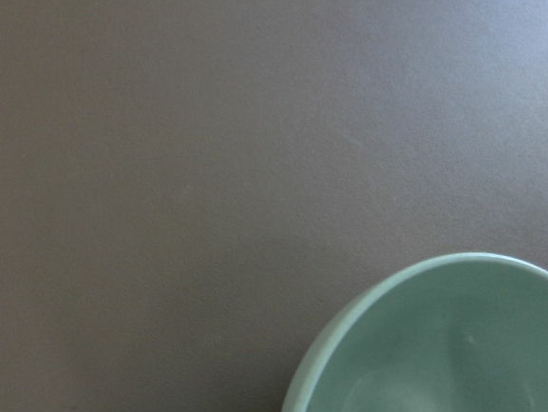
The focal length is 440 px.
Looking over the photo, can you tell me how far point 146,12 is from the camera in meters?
0.190

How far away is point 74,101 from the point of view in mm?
174

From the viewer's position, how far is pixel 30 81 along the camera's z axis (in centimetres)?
17.1

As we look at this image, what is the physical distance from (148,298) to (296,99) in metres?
0.107

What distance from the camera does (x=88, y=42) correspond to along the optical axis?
0.591ft

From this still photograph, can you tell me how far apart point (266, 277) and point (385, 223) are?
61 mm

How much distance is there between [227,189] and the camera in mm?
183

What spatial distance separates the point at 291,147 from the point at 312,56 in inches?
1.85

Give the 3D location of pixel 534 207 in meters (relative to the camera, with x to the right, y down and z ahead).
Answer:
(0.132, 0.001, 0.225)

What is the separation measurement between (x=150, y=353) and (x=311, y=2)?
0.173 m

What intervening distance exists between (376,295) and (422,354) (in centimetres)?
3.3

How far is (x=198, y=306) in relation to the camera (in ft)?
0.560

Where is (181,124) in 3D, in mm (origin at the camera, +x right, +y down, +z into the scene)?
(-38, -34, 184)

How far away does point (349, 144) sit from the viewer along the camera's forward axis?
203 mm

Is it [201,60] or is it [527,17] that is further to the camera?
[527,17]

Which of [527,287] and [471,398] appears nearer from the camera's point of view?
[527,287]

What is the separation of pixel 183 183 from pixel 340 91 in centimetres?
8.6

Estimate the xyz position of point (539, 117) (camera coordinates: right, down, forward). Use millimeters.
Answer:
(144, -48, 238)

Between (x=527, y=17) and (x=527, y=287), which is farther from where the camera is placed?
(x=527, y=17)

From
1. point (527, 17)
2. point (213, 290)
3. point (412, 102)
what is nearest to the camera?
point (213, 290)

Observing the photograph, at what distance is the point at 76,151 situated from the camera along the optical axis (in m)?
0.170

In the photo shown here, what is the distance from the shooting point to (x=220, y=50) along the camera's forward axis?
195 mm

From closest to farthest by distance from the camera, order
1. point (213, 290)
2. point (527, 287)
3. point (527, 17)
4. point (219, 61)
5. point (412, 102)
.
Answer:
point (527, 287) → point (213, 290) → point (219, 61) → point (412, 102) → point (527, 17)
